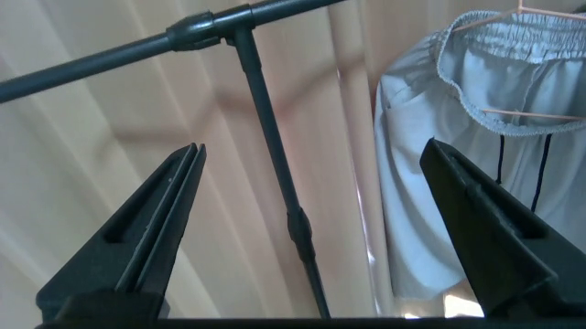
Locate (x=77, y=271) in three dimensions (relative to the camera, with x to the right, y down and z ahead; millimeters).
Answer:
(-63, 32, 87)

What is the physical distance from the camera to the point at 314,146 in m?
0.597

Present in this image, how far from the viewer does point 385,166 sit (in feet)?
1.996

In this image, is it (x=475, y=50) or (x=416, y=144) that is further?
(x=416, y=144)

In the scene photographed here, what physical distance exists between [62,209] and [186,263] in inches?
9.57

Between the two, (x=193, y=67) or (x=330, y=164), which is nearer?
(x=193, y=67)

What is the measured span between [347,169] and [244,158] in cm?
21.0

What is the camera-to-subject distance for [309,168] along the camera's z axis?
0.628m

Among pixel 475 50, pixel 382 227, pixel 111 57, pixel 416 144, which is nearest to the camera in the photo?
pixel 111 57

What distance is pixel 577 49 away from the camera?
0.346 metres

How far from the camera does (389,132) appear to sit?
1.875ft

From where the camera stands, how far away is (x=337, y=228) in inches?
27.42

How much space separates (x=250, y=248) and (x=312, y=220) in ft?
0.526

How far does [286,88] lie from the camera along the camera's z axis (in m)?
0.545

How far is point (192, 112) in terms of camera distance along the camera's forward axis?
529mm

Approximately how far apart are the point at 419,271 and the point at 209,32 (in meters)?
0.662

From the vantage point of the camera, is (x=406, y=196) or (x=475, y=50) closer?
(x=475, y=50)

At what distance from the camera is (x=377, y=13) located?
0.532 metres

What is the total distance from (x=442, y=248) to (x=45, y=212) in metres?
0.743

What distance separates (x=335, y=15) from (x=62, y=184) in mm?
541

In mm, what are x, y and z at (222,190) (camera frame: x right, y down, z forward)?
(-139, 54, 619)

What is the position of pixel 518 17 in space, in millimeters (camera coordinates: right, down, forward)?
(287, -185, 369)

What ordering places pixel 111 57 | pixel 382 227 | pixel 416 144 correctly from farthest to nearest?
pixel 382 227
pixel 416 144
pixel 111 57
